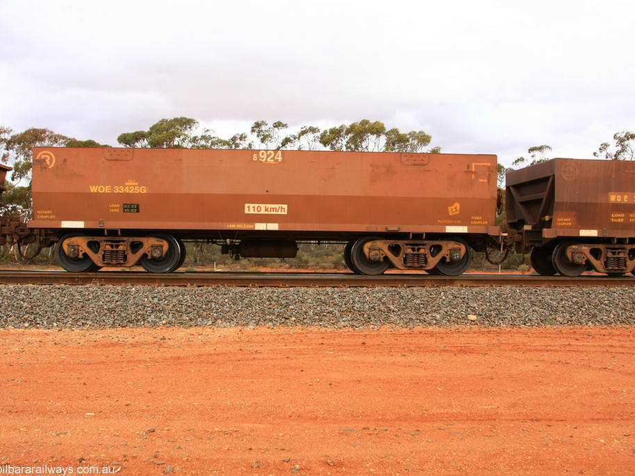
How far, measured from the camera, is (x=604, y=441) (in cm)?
328

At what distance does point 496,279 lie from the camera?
10.1 meters

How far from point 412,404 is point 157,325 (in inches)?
161

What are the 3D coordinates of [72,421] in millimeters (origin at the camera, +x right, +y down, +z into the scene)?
(-1895, 1419, 3346)

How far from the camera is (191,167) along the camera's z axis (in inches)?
402

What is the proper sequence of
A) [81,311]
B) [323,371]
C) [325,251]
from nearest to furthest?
[323,371], [81,311], [325,251]

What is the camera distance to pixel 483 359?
17.0ft

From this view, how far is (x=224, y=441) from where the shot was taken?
310 cm

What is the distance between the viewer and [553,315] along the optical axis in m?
7.25

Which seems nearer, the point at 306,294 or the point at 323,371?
the point at 323,371

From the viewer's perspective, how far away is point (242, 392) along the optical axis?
4.01 meters

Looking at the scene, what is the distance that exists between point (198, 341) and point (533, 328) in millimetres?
4988

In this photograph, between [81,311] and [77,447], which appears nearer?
[77,447]

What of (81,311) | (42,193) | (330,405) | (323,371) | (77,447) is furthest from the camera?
(42,193)

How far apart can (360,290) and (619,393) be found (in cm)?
449

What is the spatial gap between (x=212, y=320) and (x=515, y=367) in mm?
4119

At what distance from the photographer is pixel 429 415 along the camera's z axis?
3635mm

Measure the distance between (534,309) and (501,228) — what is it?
4088 millimetres

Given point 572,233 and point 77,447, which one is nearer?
point 77,447

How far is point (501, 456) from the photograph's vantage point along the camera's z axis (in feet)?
9.88

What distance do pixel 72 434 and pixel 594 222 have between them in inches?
452

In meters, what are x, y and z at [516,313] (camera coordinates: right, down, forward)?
(3.22, 1.23, 7.18)

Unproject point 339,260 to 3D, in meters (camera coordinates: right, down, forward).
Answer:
(1.04, 1.04, 20.63)
